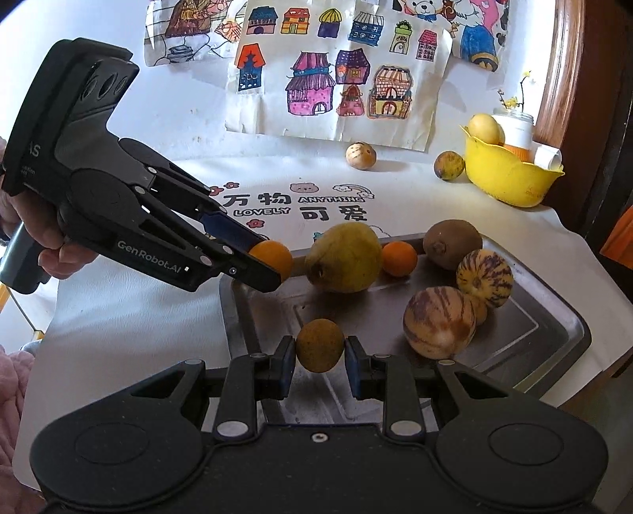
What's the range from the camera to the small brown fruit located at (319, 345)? I'd estimate 5.3 in.
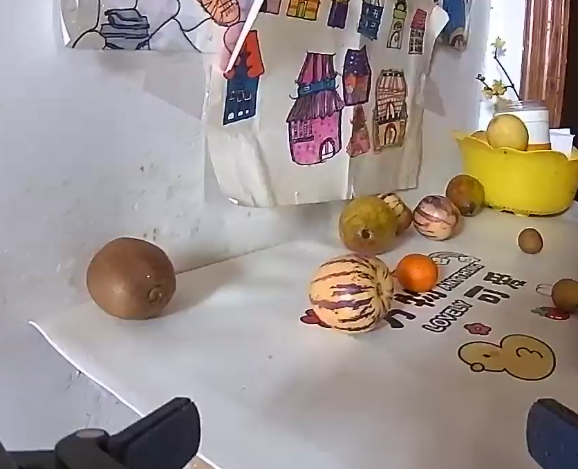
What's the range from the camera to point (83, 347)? I'd estimate 11.2 in.
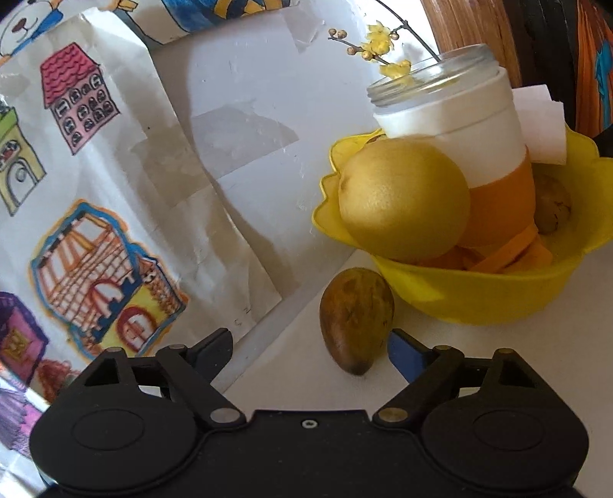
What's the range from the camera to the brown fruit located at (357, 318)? I'd estimate 6.9 in.
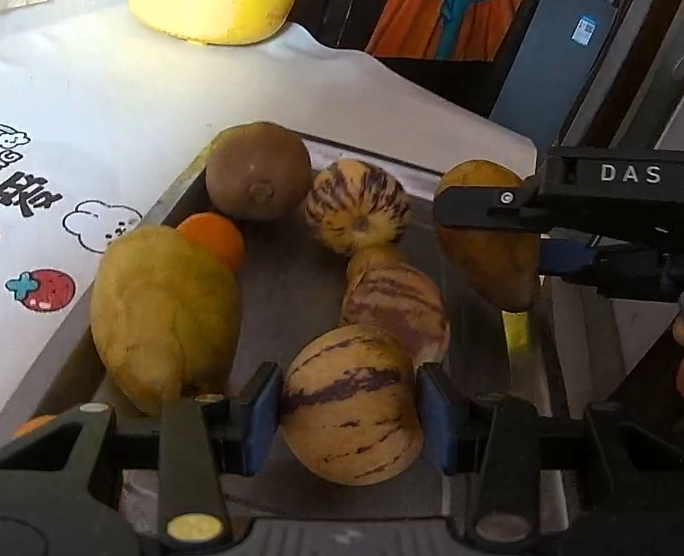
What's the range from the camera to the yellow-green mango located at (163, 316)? I'd estimate 5.9 in.
